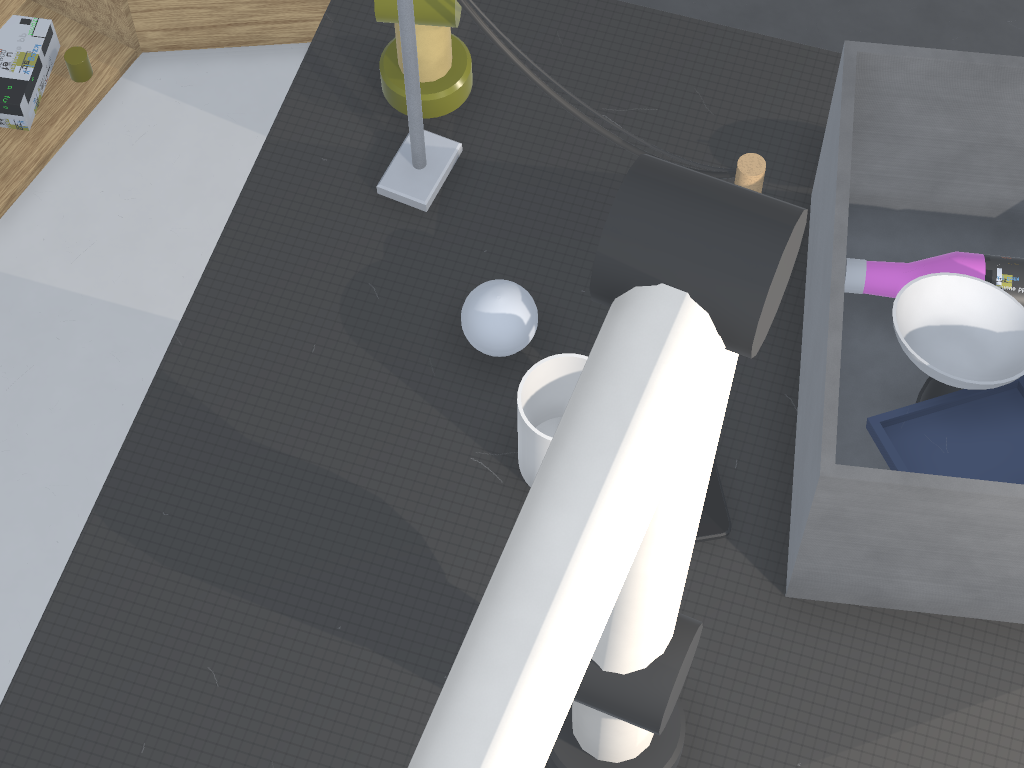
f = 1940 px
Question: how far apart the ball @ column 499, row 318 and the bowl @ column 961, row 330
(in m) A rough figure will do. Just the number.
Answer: 0.4

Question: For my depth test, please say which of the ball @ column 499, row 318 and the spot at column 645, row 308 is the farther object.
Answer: ball @ column 499, row 318

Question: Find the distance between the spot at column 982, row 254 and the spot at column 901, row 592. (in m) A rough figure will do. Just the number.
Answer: 0.3

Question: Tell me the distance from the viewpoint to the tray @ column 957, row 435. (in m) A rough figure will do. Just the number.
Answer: 1.6

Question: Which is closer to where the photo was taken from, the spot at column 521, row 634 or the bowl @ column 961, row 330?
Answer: spot at column 521, row 634

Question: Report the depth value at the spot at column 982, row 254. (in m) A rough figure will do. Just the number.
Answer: 1.7

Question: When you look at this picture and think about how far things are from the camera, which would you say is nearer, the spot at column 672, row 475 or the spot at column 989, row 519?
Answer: spot at column 672, row 475

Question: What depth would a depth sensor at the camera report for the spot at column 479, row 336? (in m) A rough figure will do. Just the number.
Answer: 1.7

